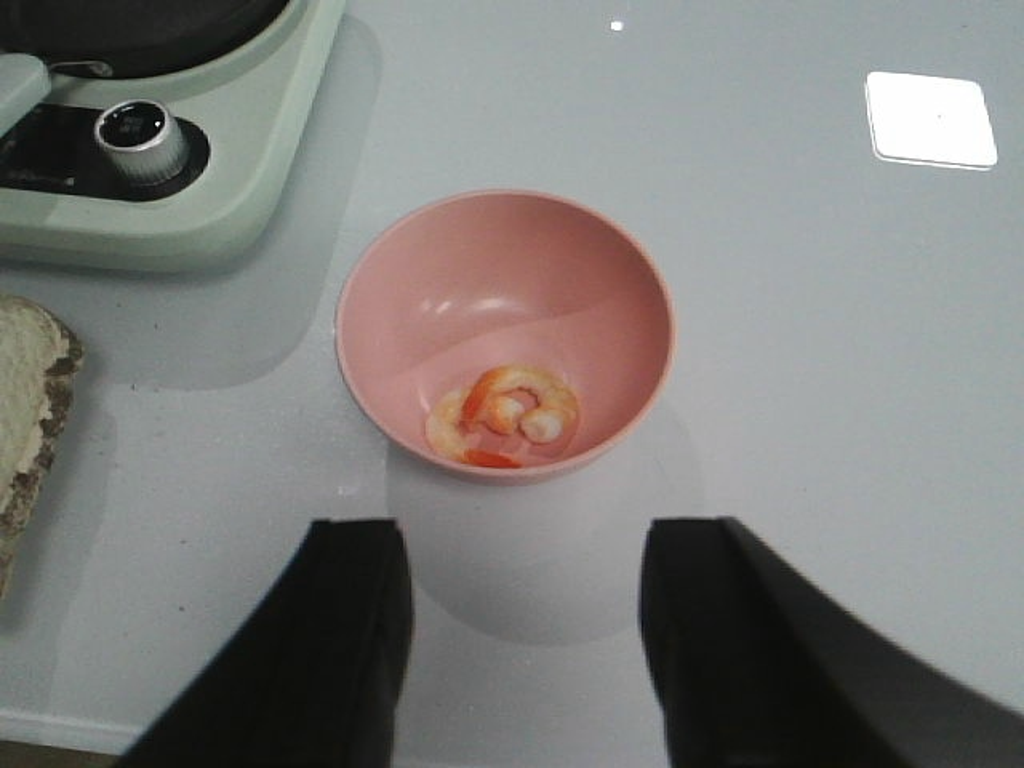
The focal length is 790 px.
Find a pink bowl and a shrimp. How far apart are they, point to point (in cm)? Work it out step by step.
Pink bowl: at (485, 280), depth: about 36.1 cm
Shrimp: at (541, 423), depth: about 32.8 cm
Gap across the image: about 6.7 cm
Depth gap = 36.1 - 32.8 = 3.3 cm
Straight-line distance = sqrt(gap across the image^2 + depth gap^2) = sqrt(6.7^2 + 3.3^2) = 7.5 cm
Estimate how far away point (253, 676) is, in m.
0.082
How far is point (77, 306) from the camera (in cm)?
38.0
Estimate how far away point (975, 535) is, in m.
0.330
